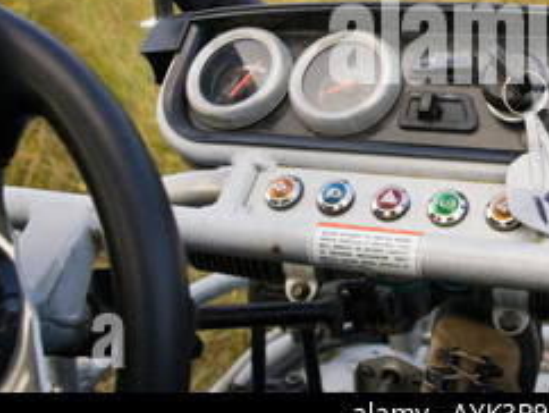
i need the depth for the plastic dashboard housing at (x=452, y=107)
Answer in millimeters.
Depth: 713 mm.
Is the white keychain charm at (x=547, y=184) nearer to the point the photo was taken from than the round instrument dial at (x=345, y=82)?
Yes
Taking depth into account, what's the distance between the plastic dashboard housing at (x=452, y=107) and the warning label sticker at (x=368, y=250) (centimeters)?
That's roughly 12.4 cm.
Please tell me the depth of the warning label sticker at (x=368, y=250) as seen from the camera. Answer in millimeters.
That's 622 mm.
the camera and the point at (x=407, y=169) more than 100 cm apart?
No
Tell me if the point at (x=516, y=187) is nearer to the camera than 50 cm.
No
